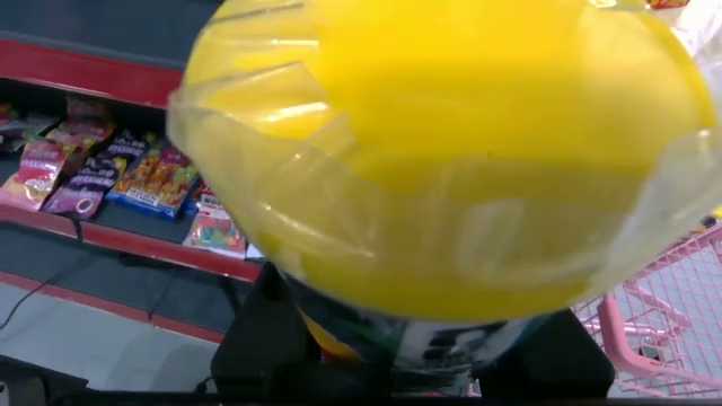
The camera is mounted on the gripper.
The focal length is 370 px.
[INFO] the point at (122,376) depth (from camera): 104.0 cm
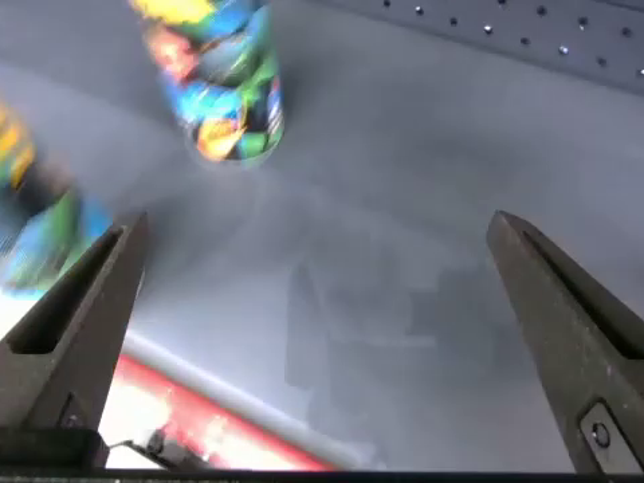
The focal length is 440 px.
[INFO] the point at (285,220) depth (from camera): 27.4 cm
